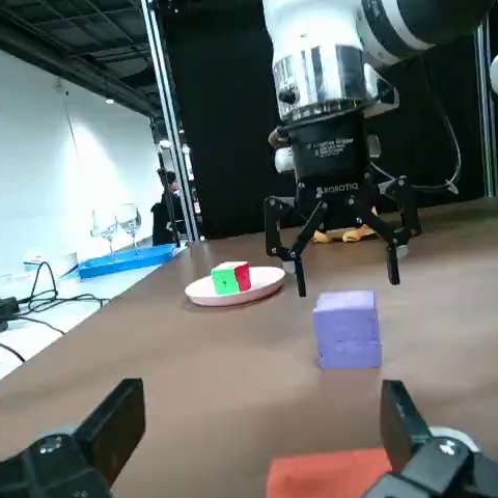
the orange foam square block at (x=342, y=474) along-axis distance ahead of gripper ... 1.7 centimeters
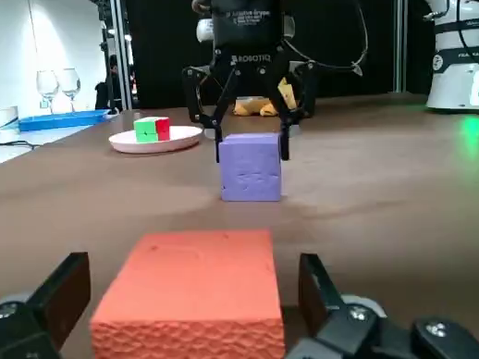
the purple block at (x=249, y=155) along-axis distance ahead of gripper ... 20.7 centimeters
